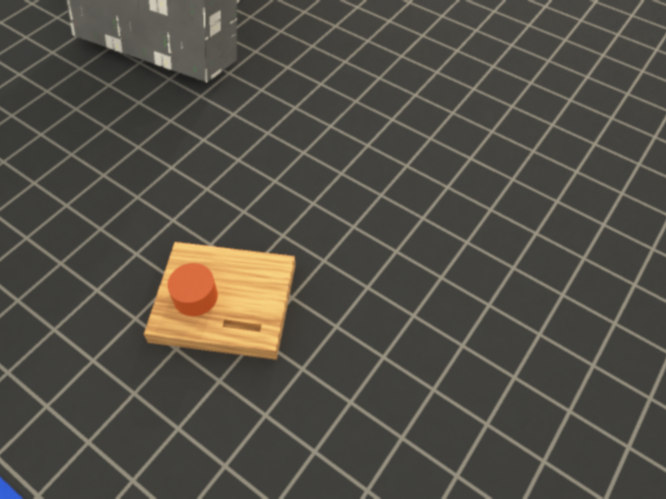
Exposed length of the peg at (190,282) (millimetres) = 18
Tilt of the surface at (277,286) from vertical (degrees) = 90
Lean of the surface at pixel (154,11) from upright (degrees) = 13
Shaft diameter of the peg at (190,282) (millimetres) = 28
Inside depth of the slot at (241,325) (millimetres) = 5
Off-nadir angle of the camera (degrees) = 34
